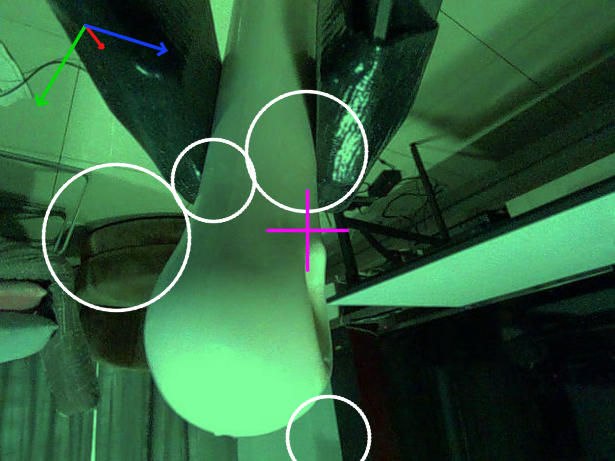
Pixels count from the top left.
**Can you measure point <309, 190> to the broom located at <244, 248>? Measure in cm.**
1.6 cm

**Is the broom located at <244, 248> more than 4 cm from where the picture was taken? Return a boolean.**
true

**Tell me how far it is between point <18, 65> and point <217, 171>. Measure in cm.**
124.0 cm

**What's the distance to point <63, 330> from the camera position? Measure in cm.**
122.7 cm

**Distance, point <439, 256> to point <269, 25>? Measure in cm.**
82.5 cm

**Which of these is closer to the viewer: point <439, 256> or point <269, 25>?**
point <269, 25>

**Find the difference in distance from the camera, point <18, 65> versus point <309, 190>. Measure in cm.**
92.5 cm

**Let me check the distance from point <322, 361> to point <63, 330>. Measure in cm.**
142.1 cm

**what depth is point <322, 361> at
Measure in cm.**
6.4 cm

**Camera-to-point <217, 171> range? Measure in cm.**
6.3 cm

